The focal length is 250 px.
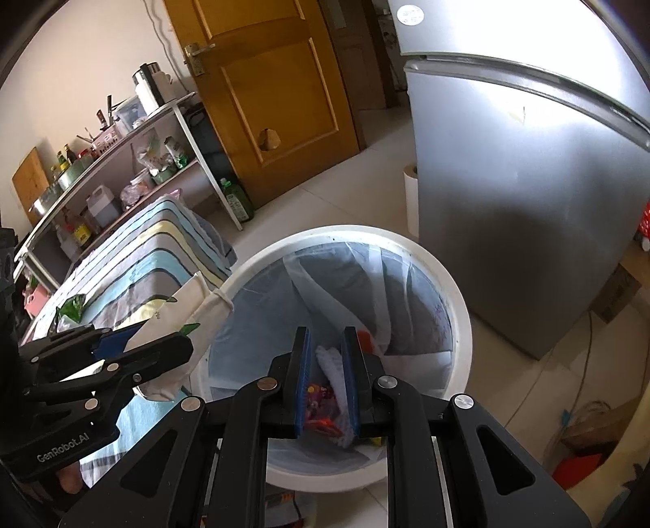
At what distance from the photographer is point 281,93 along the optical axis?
3.298 ft

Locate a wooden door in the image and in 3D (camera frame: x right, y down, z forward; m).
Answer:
(276, 94), at (-0.232, -0.891, 0.994)

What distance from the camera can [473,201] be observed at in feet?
1.326

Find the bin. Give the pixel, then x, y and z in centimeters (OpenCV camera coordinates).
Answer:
(454,301), at (9.9, 2.1, 16.9)

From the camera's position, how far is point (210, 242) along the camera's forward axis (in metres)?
0.552

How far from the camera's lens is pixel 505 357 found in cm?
49.9

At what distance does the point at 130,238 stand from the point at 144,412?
1.172 ft

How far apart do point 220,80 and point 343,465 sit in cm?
130.6

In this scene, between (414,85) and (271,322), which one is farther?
(414,85)

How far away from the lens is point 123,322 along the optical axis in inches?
8.00

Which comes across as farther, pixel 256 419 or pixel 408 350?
pixel 408 350

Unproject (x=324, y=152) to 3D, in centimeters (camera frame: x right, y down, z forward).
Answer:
(0.9, -70.1, 132.7)

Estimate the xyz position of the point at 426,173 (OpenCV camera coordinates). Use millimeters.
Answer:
(222, -217, 478)

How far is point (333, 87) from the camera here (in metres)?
1.117

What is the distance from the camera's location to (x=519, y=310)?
43.0cm

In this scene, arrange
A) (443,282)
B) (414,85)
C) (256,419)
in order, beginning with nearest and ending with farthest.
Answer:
(256,419), (443,282), (414,85)

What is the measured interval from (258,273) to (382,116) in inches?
93.61

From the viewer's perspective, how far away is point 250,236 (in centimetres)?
115.0

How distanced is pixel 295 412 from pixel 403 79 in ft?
10.561
